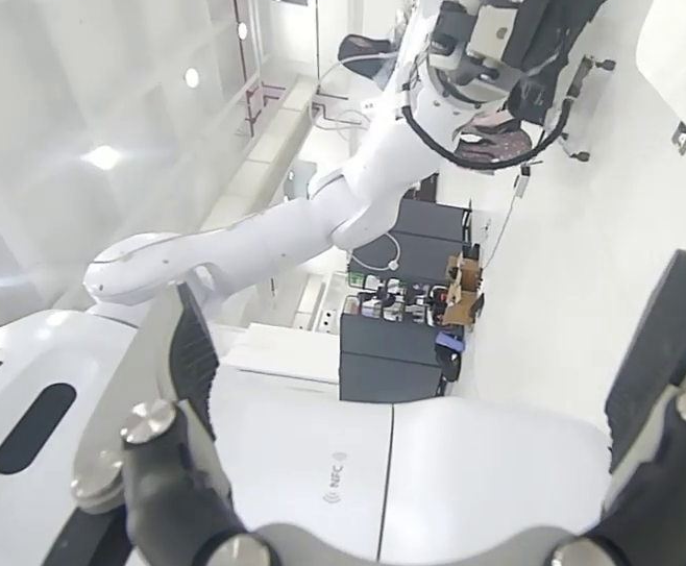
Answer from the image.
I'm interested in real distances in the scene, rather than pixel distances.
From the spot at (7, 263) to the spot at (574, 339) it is 5.1 m.
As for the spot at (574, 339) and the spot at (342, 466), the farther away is the spot at (574, 339).
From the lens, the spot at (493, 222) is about 4.3 m away.
